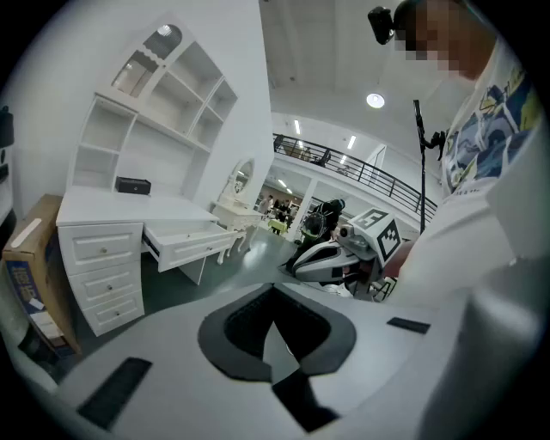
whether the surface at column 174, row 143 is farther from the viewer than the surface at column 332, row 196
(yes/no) no
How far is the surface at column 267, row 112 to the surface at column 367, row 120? Looks like 367 centimetres.
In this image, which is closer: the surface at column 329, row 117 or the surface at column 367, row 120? The surface at column 367, row 120, I think.
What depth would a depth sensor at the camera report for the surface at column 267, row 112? I'd estimate 175 centimetres.
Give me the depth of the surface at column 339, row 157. 385 centimetres, roughly.
